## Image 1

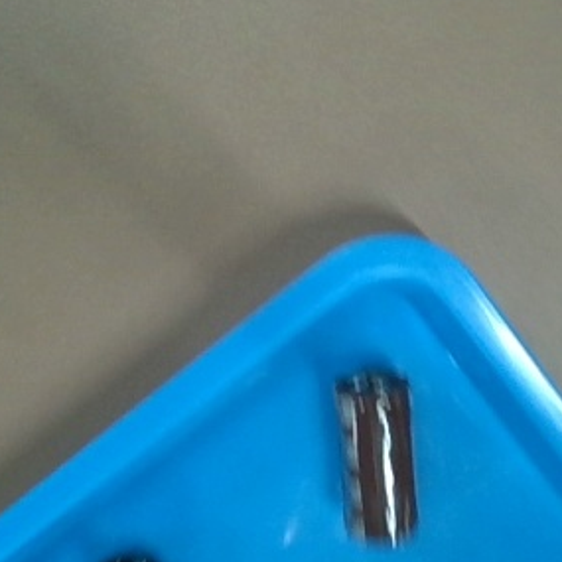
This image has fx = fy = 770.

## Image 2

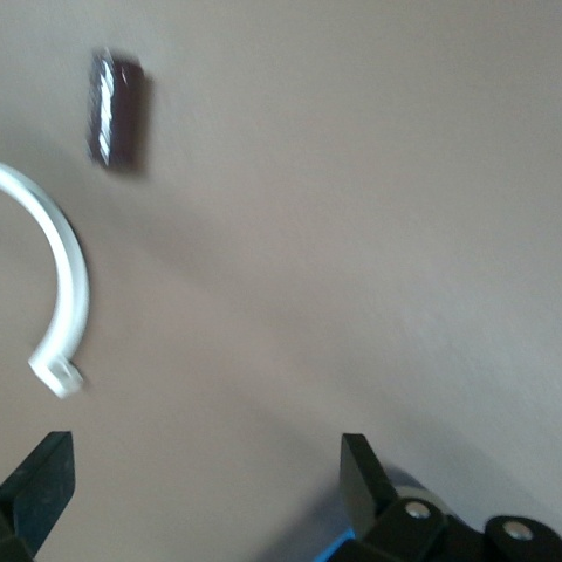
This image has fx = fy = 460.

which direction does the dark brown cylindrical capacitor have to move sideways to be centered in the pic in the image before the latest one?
left

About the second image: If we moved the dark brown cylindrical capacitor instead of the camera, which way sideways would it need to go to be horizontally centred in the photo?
right

